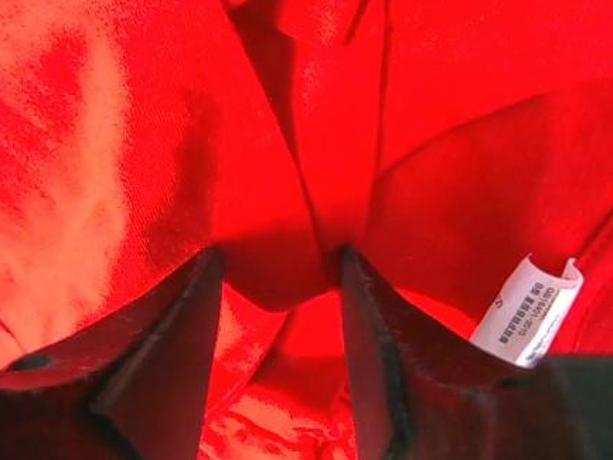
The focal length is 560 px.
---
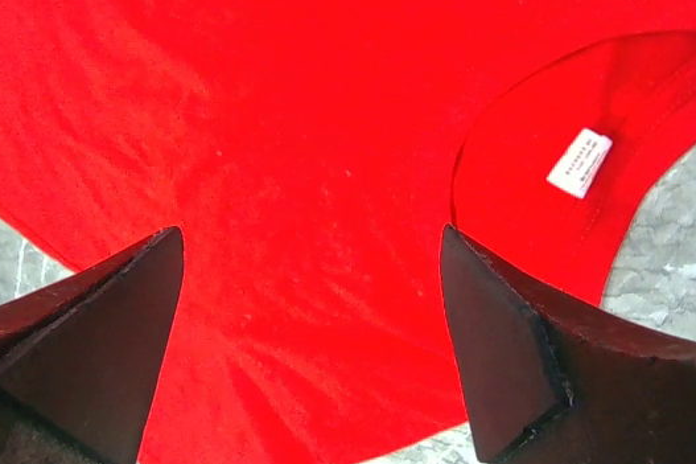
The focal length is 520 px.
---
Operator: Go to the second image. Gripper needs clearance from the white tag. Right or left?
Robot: left
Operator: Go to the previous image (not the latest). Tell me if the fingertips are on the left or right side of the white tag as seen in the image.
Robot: left
